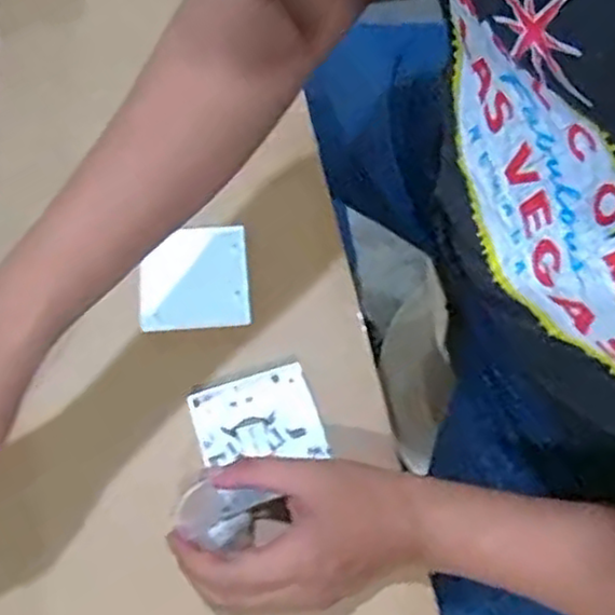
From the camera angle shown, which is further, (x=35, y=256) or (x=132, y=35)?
(x=132, y=35)

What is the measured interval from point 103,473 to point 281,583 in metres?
0.207

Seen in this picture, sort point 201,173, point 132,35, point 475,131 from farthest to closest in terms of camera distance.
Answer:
1. point 132,35
2. point 201,173
3. point 475,131

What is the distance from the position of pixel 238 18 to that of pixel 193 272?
0.240 meters

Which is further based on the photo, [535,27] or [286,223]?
[286,223]

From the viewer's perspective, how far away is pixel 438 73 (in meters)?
0.655

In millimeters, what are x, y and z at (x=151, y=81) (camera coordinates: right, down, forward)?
(-90, -131, 407)

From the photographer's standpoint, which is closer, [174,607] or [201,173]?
[201,173]

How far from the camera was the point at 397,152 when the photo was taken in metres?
0.674

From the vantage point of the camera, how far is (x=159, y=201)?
42.1cm

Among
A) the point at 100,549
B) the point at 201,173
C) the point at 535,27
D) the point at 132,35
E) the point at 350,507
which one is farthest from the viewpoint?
the point at 132,35

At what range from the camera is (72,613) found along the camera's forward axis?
56.1 cm

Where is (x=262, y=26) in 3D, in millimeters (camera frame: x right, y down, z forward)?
(-25, -160, 399)

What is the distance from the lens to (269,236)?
63.0 centimetres

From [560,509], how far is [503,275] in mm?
154

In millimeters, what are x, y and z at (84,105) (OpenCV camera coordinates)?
(-206, -187, 644)

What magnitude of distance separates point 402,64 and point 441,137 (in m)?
0.076

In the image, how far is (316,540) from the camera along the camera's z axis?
466 mm

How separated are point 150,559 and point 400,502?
0.755ft

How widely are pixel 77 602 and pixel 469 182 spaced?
420mm

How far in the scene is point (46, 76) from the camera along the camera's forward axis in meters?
0.639

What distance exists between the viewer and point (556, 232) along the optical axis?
1.098 ft

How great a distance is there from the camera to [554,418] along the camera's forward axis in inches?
19.87
